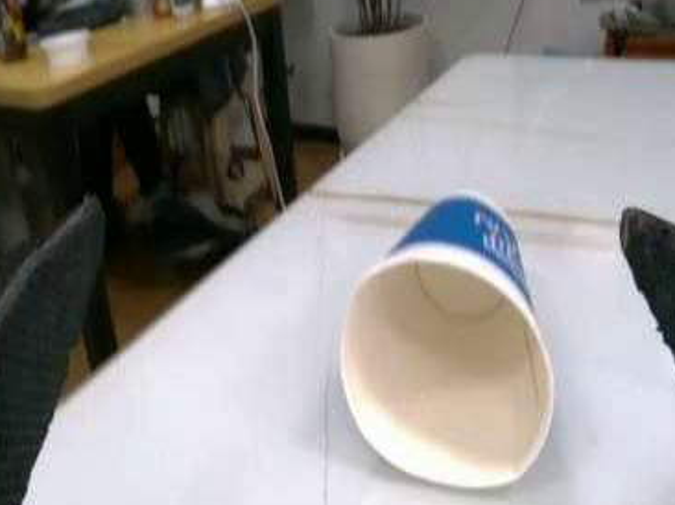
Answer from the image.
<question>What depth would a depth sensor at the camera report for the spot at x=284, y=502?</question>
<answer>approx. 0.9 ft</answer>
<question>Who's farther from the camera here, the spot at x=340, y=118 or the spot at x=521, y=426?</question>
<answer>the spot at x=340, y=118</answer>
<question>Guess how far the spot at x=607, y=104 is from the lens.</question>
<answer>approx. 2.1 ft</answer>
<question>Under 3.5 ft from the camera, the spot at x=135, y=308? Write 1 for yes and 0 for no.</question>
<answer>0</answer>
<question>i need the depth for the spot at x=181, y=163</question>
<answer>approx. 7.7 ft</answer>
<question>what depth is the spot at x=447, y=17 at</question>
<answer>approx. 8.3 ft</answer>
